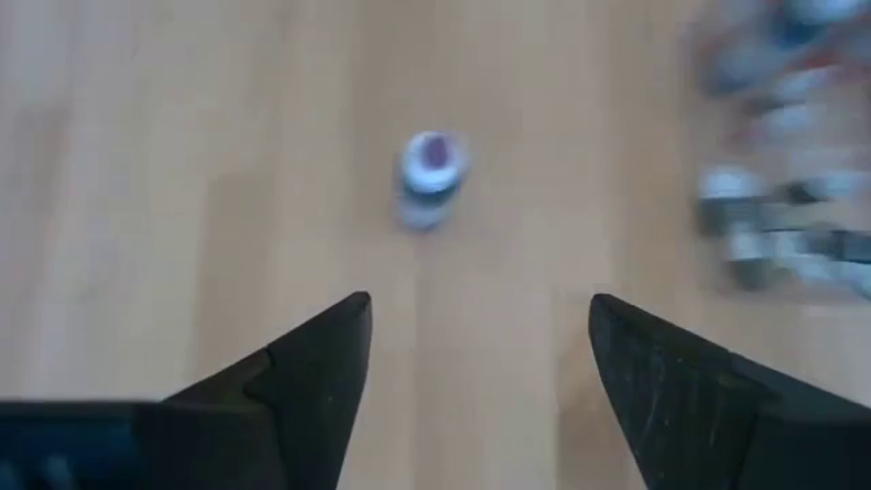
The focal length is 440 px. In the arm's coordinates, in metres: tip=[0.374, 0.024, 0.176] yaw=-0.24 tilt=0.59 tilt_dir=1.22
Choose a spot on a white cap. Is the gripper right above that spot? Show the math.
White cap: at (433, 155)
Where the gripper would land: (428, 334)
Offset right in the picture: about -0.004 m
Offset up in the picture: about 0.082 m
Picture right, in the arm's axes = (cos(yaw), sin(yaw)) = (cos(-0.24), sin(-0.24)) = (0.971, -0.238)
Picture up, in the arm's axes = (-sin(yaw), cos(yaw)) = (0.238, 0.971)
Move = offset right * picture right + offset up * picture up = -0.004 * (0.971, -0.238) + 0.082 * (0.238, 0.971) = (0.016, 0.081) m
New position = tip + move = (0.374, 0.024) + (0.016, 0.081) = (0.390, 0.105) m
Distance to move = sqrt(0.016^2 + 0.081^2) = 0.083 m
Lined up (within 0.02 m)? 0.083 >= 0.02, so no
